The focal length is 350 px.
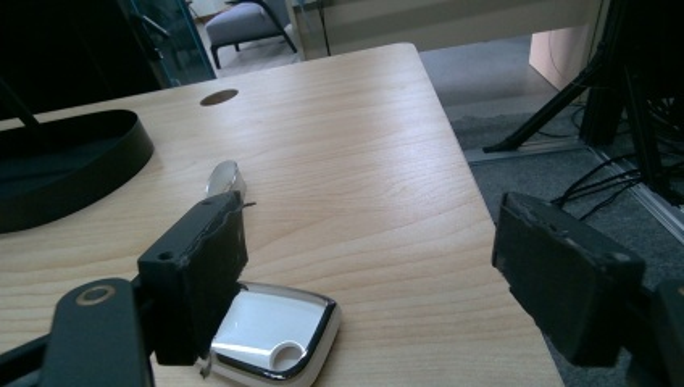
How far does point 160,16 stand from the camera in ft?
5.26

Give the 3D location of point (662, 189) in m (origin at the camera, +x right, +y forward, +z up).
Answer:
(0.913, 0.991, 0.010)

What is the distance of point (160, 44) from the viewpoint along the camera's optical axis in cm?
153.9

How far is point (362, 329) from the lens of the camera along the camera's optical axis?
147mm

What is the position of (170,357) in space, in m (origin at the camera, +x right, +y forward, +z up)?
(-0.034, 0.070, -0.033)

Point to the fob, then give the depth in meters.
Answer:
(275, 334), 0.141 meters

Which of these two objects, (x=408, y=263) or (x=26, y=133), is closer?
(x=408, y=263)

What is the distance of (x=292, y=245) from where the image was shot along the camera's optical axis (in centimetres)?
19.6

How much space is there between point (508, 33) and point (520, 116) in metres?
0.35

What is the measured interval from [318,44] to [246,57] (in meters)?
2.08

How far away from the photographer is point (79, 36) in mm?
1218

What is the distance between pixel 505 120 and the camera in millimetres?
1512

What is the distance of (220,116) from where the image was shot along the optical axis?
38.4cm

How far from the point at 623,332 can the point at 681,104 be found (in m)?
1.44

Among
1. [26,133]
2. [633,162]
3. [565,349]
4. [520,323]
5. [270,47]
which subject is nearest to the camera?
[565,349]

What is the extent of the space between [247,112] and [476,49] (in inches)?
91.92

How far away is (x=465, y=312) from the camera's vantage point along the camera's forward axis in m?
0.14

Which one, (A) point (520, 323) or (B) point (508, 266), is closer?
(B) point (508, 266)
